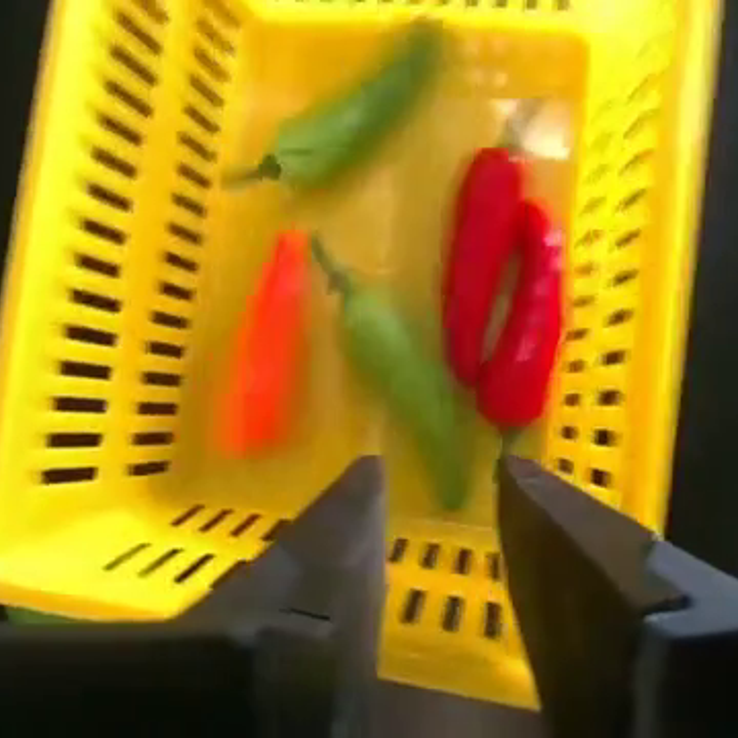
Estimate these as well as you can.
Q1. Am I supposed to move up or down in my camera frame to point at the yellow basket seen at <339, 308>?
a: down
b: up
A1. b

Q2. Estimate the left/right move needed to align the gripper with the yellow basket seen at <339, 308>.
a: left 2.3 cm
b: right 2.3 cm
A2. a

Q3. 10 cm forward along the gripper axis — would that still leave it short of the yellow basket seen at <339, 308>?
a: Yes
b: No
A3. b

